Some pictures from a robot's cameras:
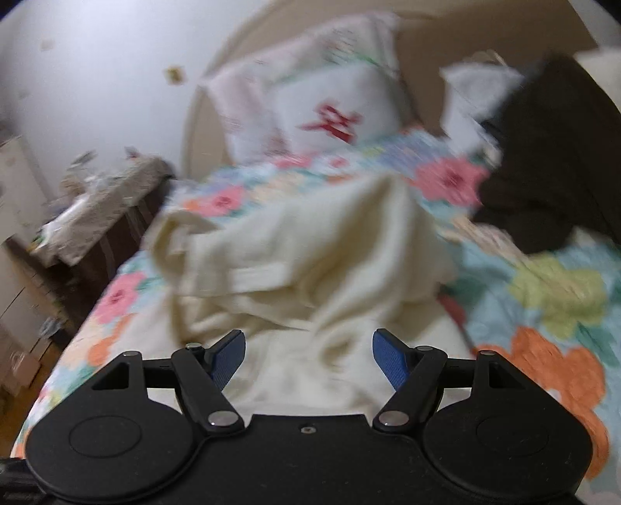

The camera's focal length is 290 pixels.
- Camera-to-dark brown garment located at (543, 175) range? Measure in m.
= 0.286
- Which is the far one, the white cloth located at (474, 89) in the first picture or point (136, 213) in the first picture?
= point (136, 213) in the first picture
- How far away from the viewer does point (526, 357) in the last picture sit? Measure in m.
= 0.204
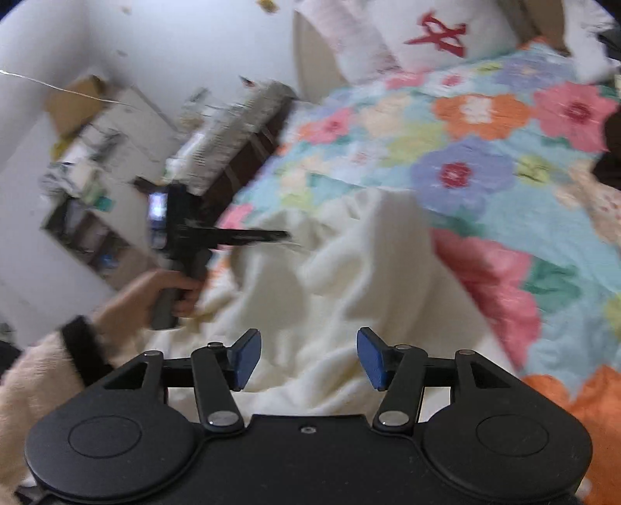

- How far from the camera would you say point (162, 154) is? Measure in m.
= 2.566
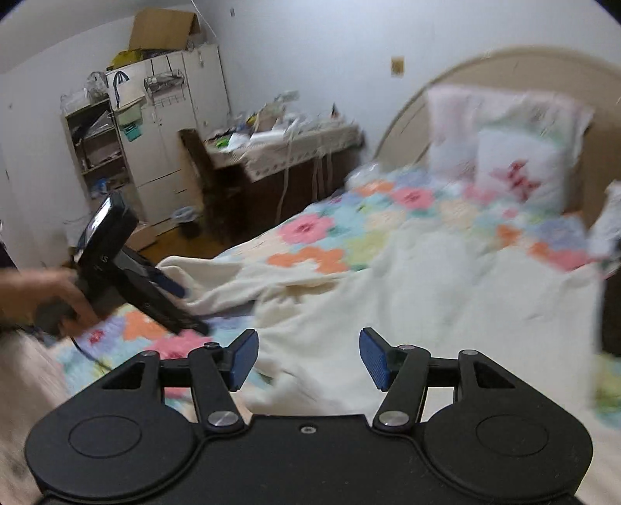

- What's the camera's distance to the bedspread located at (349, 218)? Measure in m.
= 0.810
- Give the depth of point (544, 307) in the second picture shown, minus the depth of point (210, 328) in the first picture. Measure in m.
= -0.190
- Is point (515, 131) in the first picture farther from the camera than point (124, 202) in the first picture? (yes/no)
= no
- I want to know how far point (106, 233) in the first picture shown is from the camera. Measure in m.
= 1.040
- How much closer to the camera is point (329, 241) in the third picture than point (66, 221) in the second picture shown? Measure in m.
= 1.545
